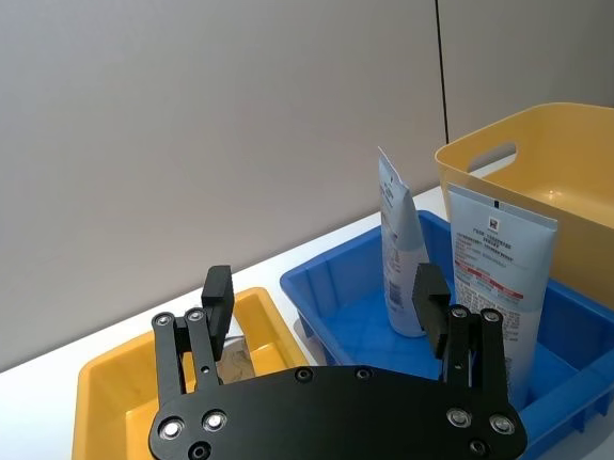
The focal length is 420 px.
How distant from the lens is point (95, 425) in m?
0.337

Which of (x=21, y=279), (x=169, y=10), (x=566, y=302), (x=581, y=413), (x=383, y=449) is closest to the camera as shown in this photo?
(x=383, y=449)

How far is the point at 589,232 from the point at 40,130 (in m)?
0.473

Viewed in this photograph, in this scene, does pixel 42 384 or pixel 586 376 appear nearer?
pixel 586 376

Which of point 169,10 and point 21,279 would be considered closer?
point 169,10

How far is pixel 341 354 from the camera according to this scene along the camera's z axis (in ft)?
1.054

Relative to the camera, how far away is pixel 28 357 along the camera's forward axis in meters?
0.495

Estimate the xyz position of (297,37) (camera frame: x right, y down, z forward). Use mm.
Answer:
(-10, -208, 454)

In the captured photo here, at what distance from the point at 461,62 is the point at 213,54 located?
34.1 centimetres

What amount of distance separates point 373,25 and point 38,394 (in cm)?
55.8

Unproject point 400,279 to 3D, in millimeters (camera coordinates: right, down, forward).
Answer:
(81, 42, 360)

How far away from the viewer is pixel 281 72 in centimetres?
46.3

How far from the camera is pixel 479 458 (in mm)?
101

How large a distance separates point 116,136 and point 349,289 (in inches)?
11.28

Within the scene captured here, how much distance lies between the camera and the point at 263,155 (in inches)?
19.70

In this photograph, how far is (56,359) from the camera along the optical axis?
0.495m

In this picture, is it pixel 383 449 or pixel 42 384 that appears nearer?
pixel 383 449

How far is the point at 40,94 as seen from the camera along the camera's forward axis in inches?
14.58

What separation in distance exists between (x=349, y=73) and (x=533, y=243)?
343mm

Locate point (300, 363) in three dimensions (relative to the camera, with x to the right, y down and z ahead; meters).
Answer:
(-0.005, 0.104, 0.328)

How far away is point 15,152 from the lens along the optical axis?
0.381 metres

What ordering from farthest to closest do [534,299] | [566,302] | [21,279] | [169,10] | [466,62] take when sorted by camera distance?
1. [466,62]
2. [21,279]
3. [169,10]
4. [566,302]
5. [534,299]

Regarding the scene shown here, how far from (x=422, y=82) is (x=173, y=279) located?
41.3 centimetres
